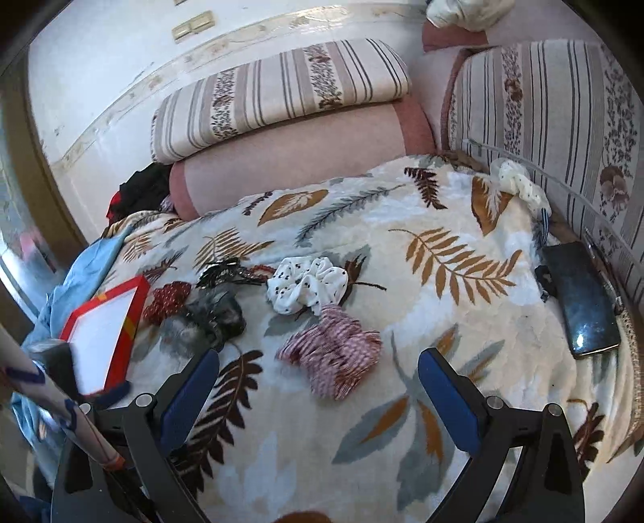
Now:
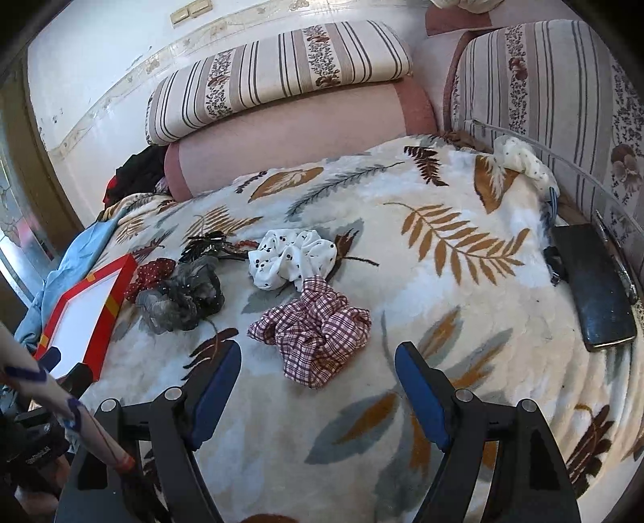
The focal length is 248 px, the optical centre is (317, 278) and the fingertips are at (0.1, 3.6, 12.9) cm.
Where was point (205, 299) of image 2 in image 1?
[229, 324]
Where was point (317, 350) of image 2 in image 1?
[339, 369]
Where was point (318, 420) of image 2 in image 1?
[342, 426]
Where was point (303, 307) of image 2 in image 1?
[323, 332]
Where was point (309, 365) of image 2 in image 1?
[332, 382]
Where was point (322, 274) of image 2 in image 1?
[336, 300]
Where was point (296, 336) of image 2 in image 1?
[319, 358]
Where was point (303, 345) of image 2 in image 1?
[326, 365]
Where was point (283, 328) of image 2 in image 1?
[308, 352]
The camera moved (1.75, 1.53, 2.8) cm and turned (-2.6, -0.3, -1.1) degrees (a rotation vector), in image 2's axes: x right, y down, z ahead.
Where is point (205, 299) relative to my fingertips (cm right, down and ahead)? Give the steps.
Match in image 1: (229, 324)
Lens distortion: too large to triangulate
Depth ≈ 23.6 cm
Right of the camera ≈ -11.5 cm
Down from the camera ≈ 2.1 cm
Offset = (right, down, depth) - fingertips = (-11.5, 2.1, 23.6) - (0.1, 3.6, 12.9) = (-11.6, -1.5, 10.7) cm
Is that point where the fingertips would close? no
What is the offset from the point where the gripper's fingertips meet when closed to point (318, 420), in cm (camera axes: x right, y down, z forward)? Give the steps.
Match in image 1: (342, 426)
Lens distortion: too large to triangulate
Depth ≈ 14.5 cm
Right of the camera ≈ 0.0 cm
Down from the camera ≈ 9.4 cm
Offset = (right, down, depth) - fingertips = (0.0, 9.4, 14.5) - (0.1, 3.6, 12.9) = (-0.1, 5.8, 1.6) cm
Is that point where the fingertips would close? no
